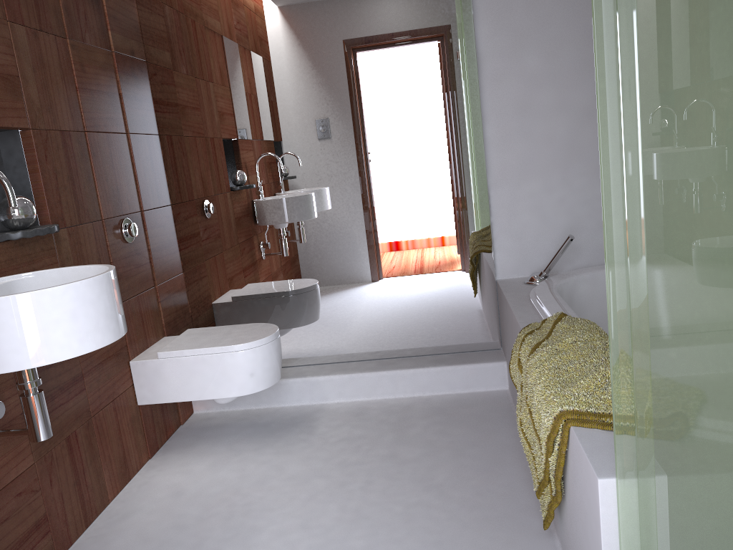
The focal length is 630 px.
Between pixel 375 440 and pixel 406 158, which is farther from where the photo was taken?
pixel 406 158

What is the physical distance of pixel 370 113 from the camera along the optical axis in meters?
2.76

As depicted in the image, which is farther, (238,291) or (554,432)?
(238,291)

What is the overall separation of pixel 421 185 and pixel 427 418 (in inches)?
39.5

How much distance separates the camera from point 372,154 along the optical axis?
2790 mm

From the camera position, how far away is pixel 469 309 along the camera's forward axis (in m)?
2.88

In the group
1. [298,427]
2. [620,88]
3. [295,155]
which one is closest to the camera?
[620,88]

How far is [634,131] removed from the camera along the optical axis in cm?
93

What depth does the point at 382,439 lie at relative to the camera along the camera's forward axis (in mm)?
2433

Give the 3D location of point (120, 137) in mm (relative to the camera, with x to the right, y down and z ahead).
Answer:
(-974, -543, 2516)

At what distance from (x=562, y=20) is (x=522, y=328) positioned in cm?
139

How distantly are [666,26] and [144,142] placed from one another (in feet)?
7.73

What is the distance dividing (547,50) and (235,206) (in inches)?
59.7

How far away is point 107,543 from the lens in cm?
195

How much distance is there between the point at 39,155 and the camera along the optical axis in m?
1.99

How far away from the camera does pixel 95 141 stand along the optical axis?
232cm

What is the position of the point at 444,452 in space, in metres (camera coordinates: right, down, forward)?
(0.28, 0.63, 2.27)

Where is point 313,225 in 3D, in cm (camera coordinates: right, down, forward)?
(-24, -22, 288)

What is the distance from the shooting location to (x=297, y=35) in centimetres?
272

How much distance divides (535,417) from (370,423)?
106 centimetres

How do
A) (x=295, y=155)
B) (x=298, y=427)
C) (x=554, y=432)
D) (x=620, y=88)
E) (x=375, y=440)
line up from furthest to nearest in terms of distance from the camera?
(x=295, y=155)
(x=298, y=427)
(x=375, y=440)
(x=554, y=432)
(x=620, y=88)

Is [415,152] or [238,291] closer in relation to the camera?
[415,152]

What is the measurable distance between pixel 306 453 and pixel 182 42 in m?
1.83
